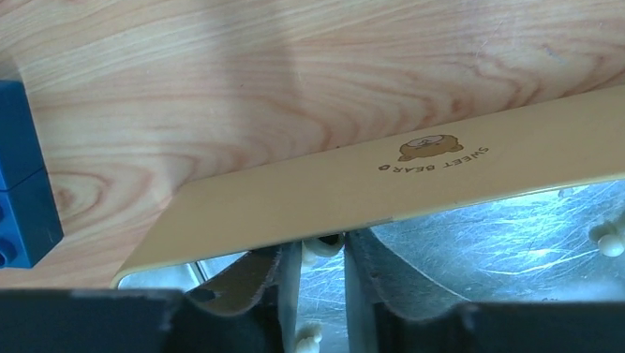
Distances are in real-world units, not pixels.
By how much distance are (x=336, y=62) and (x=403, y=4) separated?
0.087 ft

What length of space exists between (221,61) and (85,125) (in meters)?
0.06

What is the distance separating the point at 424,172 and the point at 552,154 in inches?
1.29

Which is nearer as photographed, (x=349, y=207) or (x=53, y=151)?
(x=349, y=207)

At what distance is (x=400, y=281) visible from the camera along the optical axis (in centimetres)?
8.3

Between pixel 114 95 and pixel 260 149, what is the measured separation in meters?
0.05

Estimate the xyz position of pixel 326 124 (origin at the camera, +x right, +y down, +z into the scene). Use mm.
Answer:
(5, -18, 139)

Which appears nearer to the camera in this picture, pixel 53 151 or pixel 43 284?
pixel 53 151

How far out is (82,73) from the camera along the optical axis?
0.446ft

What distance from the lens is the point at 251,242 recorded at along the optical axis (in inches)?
4.08

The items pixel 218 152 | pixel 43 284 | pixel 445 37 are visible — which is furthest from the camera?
pixel 43 284

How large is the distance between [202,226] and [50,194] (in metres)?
0.08

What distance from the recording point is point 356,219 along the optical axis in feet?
0.33

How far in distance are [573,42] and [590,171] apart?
0.05 meters

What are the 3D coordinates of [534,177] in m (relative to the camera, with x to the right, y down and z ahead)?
(0.054, 0.000, 0.095)

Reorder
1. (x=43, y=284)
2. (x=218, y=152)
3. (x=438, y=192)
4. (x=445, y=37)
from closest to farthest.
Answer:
(x=438, y=192)
(x=445, y=37)
(x=218, y=152)
(x=43, y=284)

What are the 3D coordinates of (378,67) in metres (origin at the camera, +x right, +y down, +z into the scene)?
(0.021, -0.035, 0.130)

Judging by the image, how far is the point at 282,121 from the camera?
0.14m

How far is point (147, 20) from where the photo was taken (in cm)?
12.7

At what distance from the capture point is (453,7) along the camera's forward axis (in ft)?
0.39

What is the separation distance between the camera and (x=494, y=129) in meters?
0.12

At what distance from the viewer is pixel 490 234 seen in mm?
152

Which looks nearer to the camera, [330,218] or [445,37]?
[330,218]
